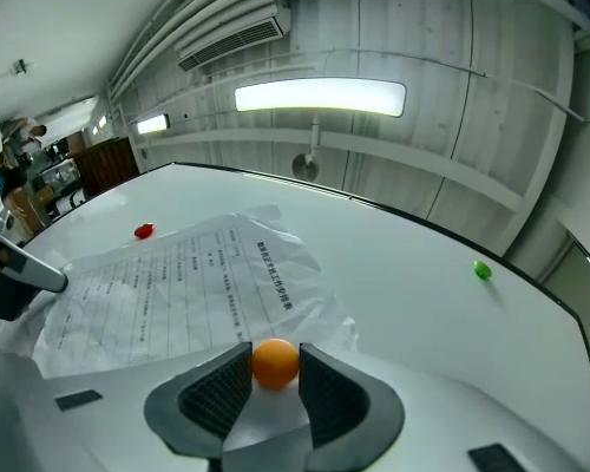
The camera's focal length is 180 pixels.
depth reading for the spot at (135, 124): 240 centimeters.
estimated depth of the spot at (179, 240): 18 centimeters.
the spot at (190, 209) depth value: 25 centimeters.
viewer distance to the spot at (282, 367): 9 centimeters.
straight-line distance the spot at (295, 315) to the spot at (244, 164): 200 centimeters.
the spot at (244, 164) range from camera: 185 centimeters.
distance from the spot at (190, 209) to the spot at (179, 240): 8 centimeters.
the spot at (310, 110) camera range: 125 centimeters.
